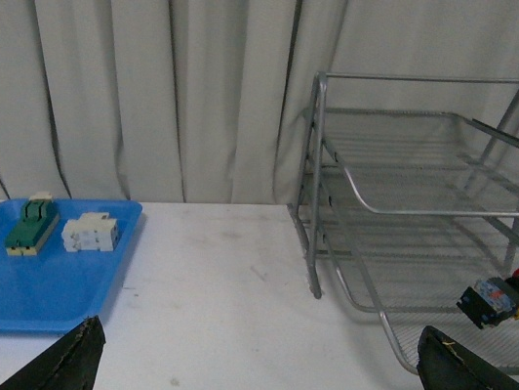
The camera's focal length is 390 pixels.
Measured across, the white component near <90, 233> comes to 0.080 m.
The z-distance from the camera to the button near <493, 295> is 0.325 m.
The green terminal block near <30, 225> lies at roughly 0.604 m from the camera.
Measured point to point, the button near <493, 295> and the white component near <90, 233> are 0.496 m apart.
